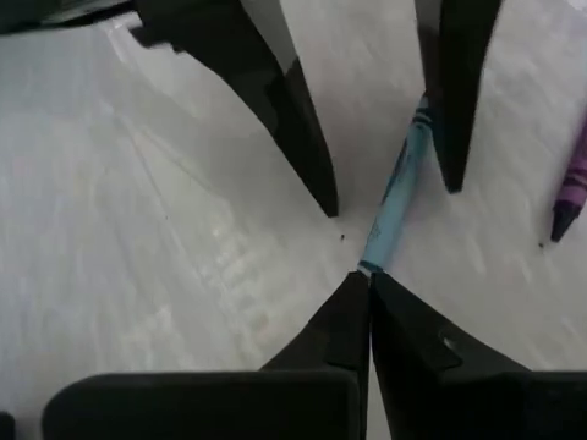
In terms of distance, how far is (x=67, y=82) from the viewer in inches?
8.74

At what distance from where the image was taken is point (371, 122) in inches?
6.29

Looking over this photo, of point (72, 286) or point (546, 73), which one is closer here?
point (546, 73)

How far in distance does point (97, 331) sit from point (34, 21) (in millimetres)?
112

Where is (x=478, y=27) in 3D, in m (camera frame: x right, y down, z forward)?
(0.049, -0.051, 0.100)

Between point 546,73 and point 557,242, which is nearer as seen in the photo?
point 557,242

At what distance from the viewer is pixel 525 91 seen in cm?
14.5

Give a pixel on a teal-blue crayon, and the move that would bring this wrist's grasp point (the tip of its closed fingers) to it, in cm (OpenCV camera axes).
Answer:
(396, 183), offset (1.7, -3.3, 3.5)

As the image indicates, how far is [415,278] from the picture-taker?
13.3 cm

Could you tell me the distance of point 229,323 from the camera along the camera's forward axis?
0.148 meters

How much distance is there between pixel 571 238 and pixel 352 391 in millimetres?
122

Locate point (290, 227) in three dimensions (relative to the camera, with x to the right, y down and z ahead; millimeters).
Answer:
(-1, 3, 154)

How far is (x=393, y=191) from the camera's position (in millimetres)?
142

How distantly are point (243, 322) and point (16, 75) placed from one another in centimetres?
20.2

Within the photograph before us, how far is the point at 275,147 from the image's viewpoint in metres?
0.169

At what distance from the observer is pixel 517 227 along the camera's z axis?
5.07 inches

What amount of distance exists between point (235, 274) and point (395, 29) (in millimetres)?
127

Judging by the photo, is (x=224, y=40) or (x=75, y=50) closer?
(x=224, y=40)
